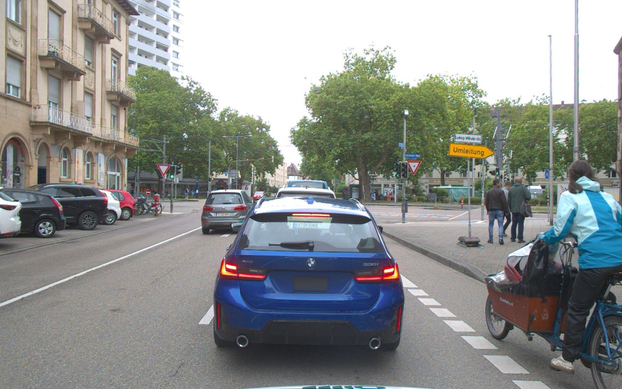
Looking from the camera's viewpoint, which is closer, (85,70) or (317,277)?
(317,277)

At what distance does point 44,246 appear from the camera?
610 inches

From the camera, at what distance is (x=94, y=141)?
3627cm

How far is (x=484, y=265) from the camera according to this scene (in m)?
10.7

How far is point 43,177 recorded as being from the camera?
98.3ft

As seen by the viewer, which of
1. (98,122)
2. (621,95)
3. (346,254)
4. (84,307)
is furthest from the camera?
(98,122)

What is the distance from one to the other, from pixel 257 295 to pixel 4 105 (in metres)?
25.8

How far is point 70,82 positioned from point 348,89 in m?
42.3

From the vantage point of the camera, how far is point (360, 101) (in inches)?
2761

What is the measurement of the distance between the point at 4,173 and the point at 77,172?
5.55 meters

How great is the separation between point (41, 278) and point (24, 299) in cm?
187

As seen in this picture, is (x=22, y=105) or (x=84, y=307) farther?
(x=22, y=105)

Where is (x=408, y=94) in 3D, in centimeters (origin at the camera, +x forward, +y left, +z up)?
(6758, -1197, 1194)

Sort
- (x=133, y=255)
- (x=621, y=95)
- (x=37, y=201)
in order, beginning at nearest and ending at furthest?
(x=133, y=255) < (x=37, y=201) < (x=621, y=95)

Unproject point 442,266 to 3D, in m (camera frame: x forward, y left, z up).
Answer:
(11.40, -2.75, -1.57)

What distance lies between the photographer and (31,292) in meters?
8.07

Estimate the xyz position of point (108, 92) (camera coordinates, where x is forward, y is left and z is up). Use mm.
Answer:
(38737, 15378, 6977)

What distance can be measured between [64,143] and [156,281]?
993 inches

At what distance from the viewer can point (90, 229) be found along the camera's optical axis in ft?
67.0

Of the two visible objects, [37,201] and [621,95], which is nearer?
[37,201]

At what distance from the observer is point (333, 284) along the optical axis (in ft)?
14.3

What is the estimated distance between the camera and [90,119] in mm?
36406

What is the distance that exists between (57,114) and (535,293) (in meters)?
32.5
